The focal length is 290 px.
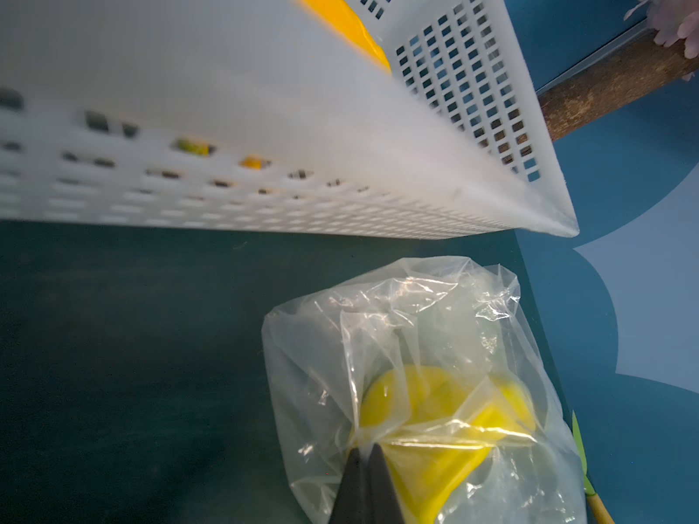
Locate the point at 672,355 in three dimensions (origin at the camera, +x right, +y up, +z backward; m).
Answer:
(0.497, -0.134, -0.414)

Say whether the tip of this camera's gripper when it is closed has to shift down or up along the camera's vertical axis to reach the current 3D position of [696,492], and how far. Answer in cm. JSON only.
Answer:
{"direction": "down", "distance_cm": 27.2}

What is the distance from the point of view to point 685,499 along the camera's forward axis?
405mm

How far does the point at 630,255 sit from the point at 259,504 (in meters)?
0.59

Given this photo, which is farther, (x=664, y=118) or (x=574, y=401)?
(x=574, y=401)

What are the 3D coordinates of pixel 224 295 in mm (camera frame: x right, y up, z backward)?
(-49, -13, -120)

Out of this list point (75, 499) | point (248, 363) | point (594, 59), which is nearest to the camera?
point (75, 499)

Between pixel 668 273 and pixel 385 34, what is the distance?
1.700ft

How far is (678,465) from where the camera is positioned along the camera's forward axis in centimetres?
41.2

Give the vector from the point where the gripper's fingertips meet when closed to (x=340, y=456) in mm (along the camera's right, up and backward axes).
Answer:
(-9, -12, -11)

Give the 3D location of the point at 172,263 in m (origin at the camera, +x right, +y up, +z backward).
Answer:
(-0.063, -0.001, -0.110)

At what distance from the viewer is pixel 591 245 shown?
46.6 centimetres

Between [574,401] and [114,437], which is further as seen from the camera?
[574,401]

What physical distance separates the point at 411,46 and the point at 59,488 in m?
0.32

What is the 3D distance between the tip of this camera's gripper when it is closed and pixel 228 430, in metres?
0.05

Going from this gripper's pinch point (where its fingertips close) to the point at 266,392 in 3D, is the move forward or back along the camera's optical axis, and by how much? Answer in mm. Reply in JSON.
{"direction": "forward", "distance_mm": 28}

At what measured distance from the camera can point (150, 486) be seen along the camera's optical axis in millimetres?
89

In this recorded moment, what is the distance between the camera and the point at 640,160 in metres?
0.43

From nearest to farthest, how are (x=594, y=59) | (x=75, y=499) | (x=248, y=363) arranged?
(x=75, y=499)
(x=248, y=363)
(x=594, y=59)

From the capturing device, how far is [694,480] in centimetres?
40.0

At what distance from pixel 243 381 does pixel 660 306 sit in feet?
1.99

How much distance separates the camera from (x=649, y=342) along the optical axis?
1.408 ft

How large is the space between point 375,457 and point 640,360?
0.59 metres

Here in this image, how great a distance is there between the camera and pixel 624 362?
1.464 ft

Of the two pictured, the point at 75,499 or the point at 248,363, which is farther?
the point at 248,363

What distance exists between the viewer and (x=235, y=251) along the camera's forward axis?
12.8cm
